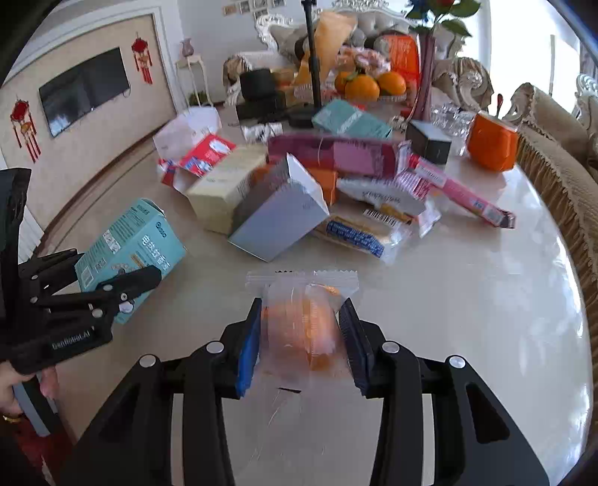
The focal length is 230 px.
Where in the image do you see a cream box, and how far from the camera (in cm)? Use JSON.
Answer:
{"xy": [224, 183], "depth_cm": 18.4}

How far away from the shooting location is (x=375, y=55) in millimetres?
533

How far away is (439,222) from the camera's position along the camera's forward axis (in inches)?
7.59

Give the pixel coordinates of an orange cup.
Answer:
[491, 140]

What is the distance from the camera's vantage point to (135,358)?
12.7 cm

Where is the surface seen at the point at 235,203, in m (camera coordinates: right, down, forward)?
(-0.055, -0.036, 0.182)

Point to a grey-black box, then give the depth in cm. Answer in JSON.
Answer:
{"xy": [280, 221], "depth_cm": 14.8}

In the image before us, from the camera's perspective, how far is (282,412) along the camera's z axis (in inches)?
4.13

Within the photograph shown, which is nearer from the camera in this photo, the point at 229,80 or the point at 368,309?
the point at 368,309

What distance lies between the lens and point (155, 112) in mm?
2385

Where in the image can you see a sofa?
[561, 179]

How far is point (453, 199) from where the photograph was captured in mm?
179

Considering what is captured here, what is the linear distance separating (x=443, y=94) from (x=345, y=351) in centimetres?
109.2

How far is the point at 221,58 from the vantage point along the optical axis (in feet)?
7.341

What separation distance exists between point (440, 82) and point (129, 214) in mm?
1488

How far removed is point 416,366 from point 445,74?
1395 millimetres

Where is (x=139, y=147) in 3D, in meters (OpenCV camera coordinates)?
(-2.233, -1.358, 2.334)

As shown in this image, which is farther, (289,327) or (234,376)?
(289,327)

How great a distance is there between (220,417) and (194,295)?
13.5cm

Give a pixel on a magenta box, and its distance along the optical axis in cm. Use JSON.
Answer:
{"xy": [332, 151], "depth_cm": 17.3}

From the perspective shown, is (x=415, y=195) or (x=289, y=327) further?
(x=415, y=195)

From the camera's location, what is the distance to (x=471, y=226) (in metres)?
0.185
